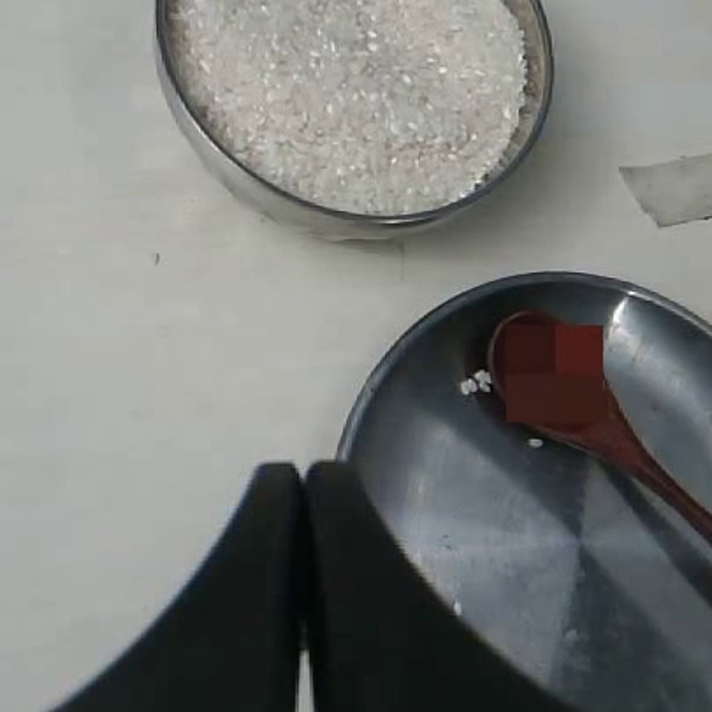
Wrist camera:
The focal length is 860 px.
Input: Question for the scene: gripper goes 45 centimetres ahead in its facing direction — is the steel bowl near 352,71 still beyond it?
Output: no
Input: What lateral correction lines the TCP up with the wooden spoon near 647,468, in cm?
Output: right: 12.9 centimetres
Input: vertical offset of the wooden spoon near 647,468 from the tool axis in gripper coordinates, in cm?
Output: down: 9.9 centimetres
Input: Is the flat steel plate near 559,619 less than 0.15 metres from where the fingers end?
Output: no
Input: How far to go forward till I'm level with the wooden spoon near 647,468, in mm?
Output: ~177 millimetres
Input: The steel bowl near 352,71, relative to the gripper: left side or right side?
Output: right
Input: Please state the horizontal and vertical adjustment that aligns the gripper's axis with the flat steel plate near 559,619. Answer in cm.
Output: right: 9.5 centimetres and down: 14.7 centimetres
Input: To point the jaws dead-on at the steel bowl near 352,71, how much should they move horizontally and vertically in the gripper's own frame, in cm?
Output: right: 1.9 centimetres and up: 4.1 centimetres
